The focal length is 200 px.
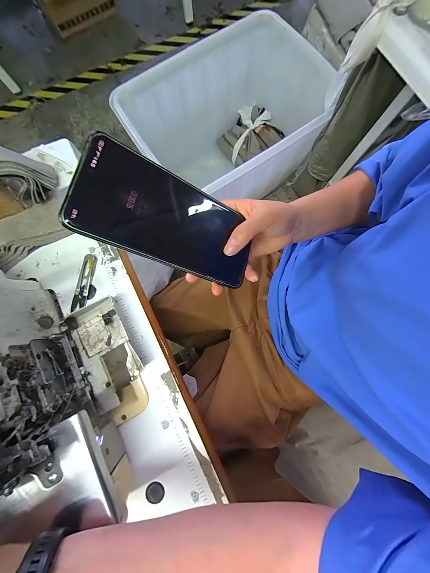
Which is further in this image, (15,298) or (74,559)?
(15,298)

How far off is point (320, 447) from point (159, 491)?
45.3 cm

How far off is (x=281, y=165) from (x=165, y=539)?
1.007 m

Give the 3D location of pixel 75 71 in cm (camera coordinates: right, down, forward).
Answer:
(-91.9, -142.5, 135.2)

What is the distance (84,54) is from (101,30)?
0.172 m

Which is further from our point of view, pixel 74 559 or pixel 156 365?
pixel 156 365

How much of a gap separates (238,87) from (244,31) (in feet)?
0.594

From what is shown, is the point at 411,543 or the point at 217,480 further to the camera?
the point at 217,480

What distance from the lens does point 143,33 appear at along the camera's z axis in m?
1.502

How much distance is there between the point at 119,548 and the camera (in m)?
0.167

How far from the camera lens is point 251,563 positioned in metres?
0.166

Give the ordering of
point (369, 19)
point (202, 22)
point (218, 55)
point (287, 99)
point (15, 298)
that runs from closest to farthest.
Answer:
1. point (15, 298)
2. point (369, 19)
3. point (218, 55)
4. point (287, 99)
5. point (202, 22)

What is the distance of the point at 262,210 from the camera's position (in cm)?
20.6

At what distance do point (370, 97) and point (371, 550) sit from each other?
0.948 m

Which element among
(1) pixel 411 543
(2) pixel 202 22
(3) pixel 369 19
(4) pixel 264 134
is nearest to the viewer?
(1) pixel 411 543

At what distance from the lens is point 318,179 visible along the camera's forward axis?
0.928m

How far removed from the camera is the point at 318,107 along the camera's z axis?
0.915 meters

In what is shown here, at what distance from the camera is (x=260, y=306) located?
1.449 ft

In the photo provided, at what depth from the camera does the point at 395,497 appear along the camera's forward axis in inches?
7.87

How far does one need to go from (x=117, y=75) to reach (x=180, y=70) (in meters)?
0.931

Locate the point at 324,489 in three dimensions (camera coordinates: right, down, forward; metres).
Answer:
(0.274, 0.509, 0.512)

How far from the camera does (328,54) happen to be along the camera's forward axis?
801mm

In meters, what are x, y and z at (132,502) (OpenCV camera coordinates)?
(-0.109, 0.284, 0.269)
